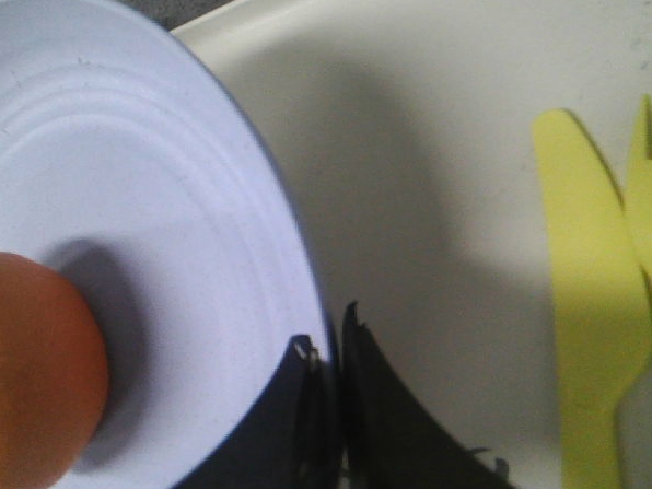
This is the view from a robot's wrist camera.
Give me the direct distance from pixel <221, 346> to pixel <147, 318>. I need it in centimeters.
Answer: ~2.8cm
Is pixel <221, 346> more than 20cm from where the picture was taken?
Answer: No
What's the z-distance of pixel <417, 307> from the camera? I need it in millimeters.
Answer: ~168mm
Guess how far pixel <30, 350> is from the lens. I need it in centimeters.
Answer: ~13.6cm
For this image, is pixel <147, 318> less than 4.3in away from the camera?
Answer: No
